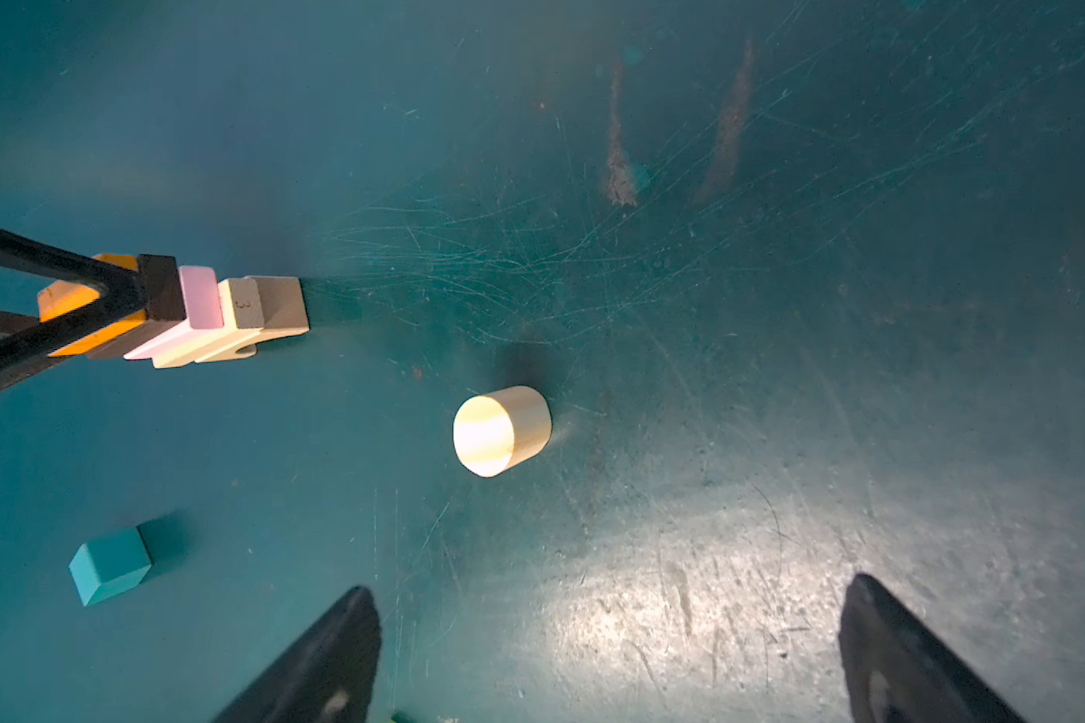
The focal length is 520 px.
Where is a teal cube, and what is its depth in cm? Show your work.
Position in the image: (110, 565)
Opposite edges: (99, 537), (121, 593)
Apparent size = √((121 - 99)² + (593 - 537)²) = 60 px
Real size ≈ 3.9 cm
Distance from the camera = focal length × real size / apparent size = 520 × 3.9 / 60 = 33.8 cm
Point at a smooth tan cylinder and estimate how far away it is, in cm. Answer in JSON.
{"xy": [501, 430], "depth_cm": 20.4}
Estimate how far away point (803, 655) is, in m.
0.19
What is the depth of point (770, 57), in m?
0.19
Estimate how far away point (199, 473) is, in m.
0.34
